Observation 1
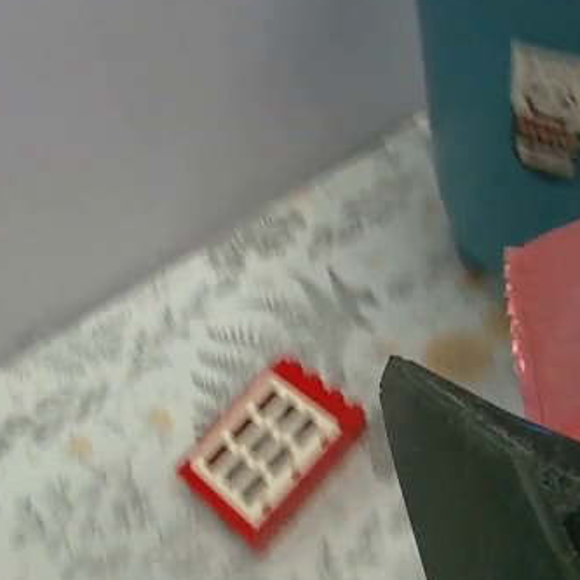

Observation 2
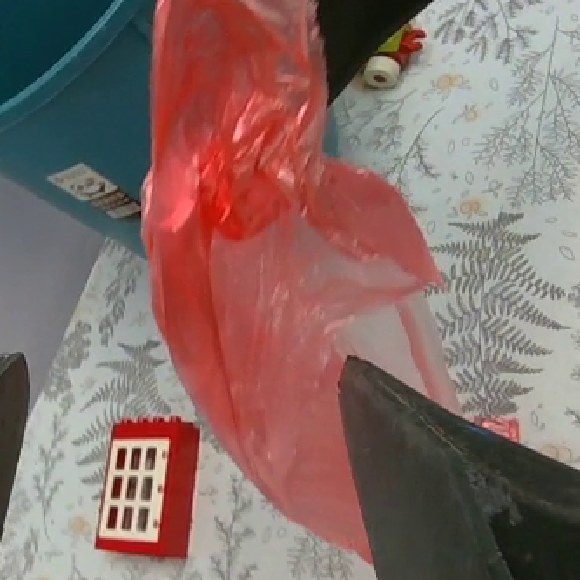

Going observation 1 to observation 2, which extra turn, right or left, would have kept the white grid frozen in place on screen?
left
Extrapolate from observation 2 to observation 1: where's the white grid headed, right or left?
right
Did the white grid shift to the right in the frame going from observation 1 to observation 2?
no
